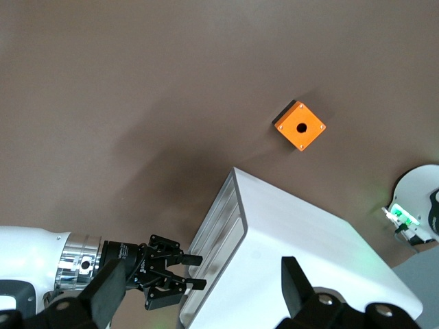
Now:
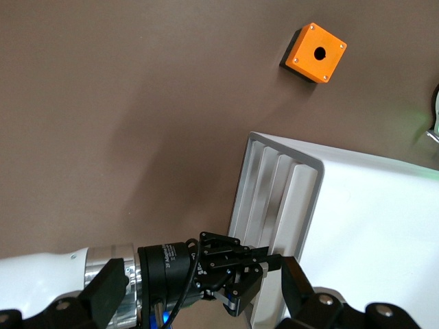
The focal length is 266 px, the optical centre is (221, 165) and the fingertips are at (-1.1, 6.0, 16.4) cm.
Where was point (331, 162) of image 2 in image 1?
[255, 229]
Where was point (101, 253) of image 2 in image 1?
[77, 239]
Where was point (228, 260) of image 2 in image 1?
[164, 268]
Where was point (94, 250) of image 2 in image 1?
[73, 236]
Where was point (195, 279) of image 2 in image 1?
[135, 275]
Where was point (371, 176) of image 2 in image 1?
[280, 247]
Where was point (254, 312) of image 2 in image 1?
[185, 306]
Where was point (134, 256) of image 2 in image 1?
[99, 247]
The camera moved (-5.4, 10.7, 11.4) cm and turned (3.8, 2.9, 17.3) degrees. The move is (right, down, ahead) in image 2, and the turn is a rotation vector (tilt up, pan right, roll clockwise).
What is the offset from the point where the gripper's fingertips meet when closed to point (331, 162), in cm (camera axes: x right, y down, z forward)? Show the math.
Same point in image 1: (255, 229)
Lens distortion: small
Without the rotation = (255, 229) rotated by (-3.8, -2.9, -17.3) degrees = (262, 236)
Disparity in y = 236 - 162 = 74 px
Pixels from centre = 236 - 165 = 71 px
Depth = (focal length × move down - pixels from centre × move ahead) / disparity = (266 × 10.7 - 71 × 11.4) / 74 = (2846.2 - 809.4) / 74 = 2036.8 / 74 = 27.5 cm
Right of the camera = (x - centre x) × depth / focal length = (331 - 221) × 27.5 / 266 = 11.4 cm
Down from the camera = (y - centre y) × depth / focal length = (162 - 165) × 27.5 / 266 = -0.3 cm
From the fingertips = (right, down, depth) - fingertips = (11.4, -0.3, 27.5) - (-1.1, 6.0, 16.4) = (12.5, -6.3, 11.1) cm
Would closing now pinch that exact spot? no
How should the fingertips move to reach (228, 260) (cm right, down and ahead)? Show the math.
Same point in image 1: (164, 268)
Lens distortion: small
Without the rotation = (164, 268) rotated by (-3.8, -2.9, -17.3) degrees = (185, 305)
Disparity in y = 305 - 260 = 45 px
Pixels from centre = 305 - 165 = 140 px
Depth = (focal length × move down - pixels from centre × move ahead) / disparity = (266 × 10.7 - 140 × 11.4) / 45 = (2846.2 - 1596) / 45 = 1250.2 / 45 = 27.8 cm
Right of the camera = (x - centre x) × depth / focal length = (228 - 221) × 27.8 / 266 = 0.7 cm
Down from the camera = (y - centre y) × depth / focal length = (260 - 165) × 27.8 / 266 = 9.9 cm
From the fingertips = (right, down, depth) - fingertips = (0.7, 9.9, 27.8) - (-1.1, 6.0, 16.4) = (1.8, 3.9, 11.4) cm
Would closing now pinch that exact spot? no
